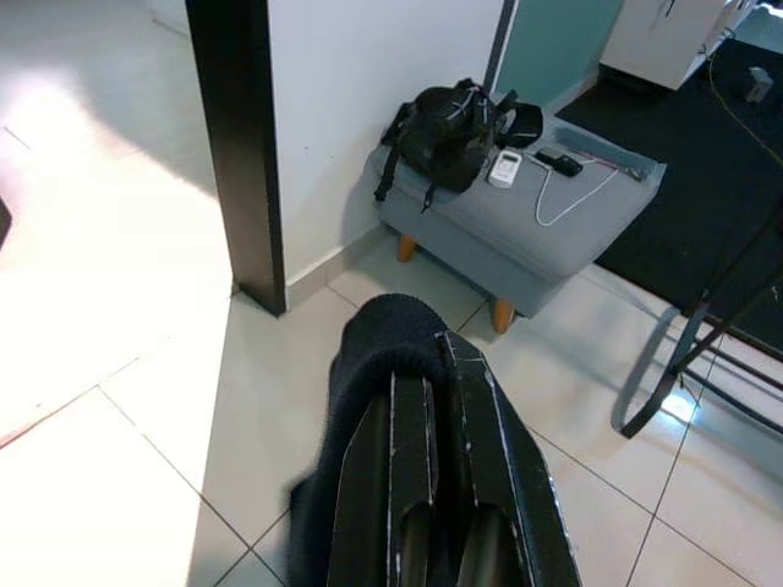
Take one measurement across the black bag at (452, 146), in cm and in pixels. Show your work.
True size ~ 20.7 cm
Endpoints: (417, 97), (475, 177)
Apparent size = sqrt((475 - 417)**2 + (177 - 97)**2) = 99 px
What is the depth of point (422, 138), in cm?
95.9
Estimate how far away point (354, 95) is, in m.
0.94
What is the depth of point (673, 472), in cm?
102.5
